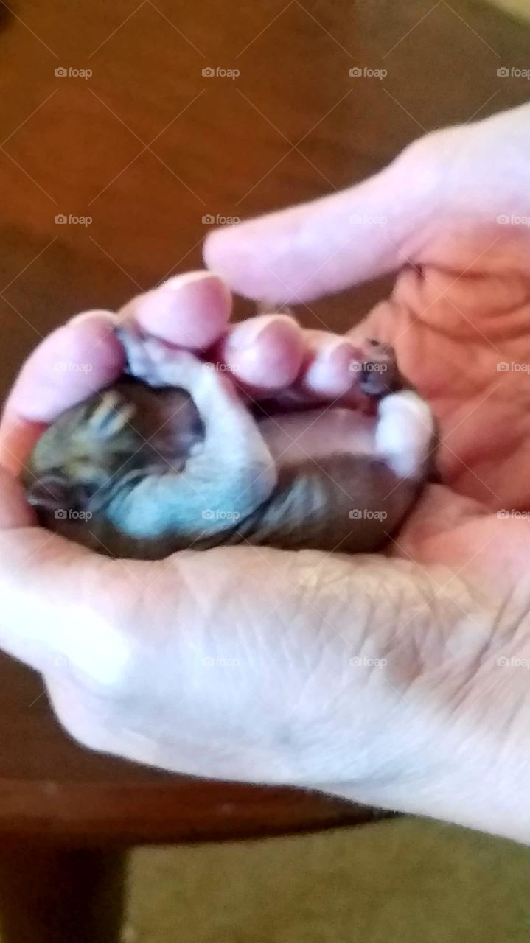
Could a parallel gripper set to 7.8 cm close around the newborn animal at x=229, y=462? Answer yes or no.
Yes
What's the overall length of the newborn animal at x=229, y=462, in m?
About 0.09 m
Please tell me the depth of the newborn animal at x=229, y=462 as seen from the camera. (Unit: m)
About 0.28 m
